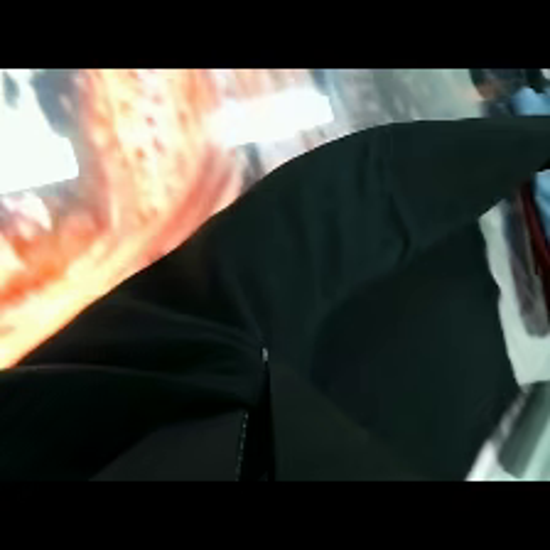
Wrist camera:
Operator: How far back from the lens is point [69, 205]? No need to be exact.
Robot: around 30 centimetres
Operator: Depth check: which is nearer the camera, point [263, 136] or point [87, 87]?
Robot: point [87, 87]
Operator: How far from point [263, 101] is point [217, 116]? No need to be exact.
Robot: around 5 centimetres
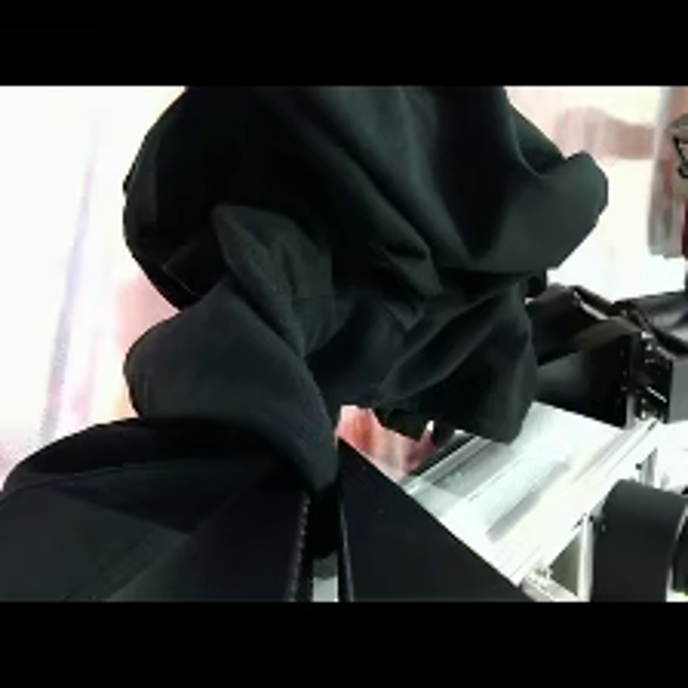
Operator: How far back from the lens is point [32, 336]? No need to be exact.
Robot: around 28 centimetres
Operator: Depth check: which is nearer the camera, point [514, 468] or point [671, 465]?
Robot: point [514, 468]
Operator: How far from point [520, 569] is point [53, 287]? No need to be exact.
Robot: around 47 centimetres
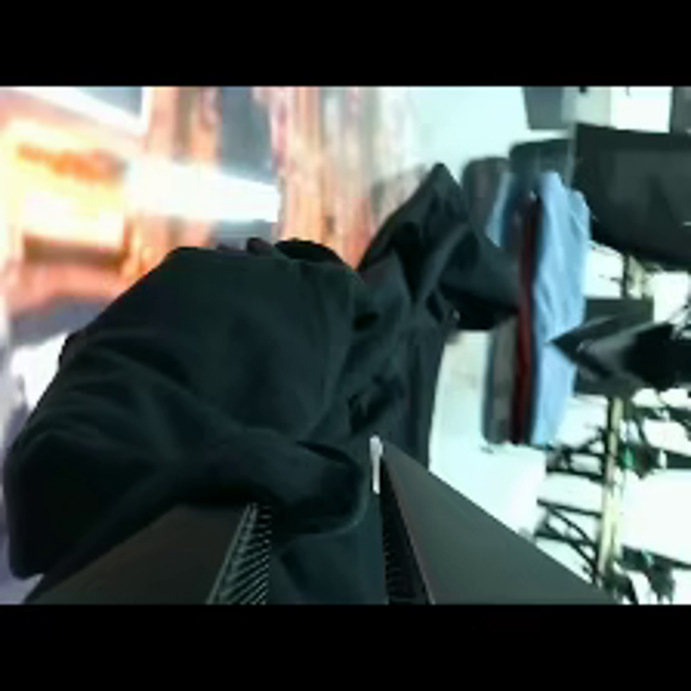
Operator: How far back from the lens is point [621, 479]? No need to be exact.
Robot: around 237 centimetres
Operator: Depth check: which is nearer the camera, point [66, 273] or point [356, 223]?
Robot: point [66, 273]
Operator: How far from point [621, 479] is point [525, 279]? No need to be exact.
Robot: around 167 centimetres
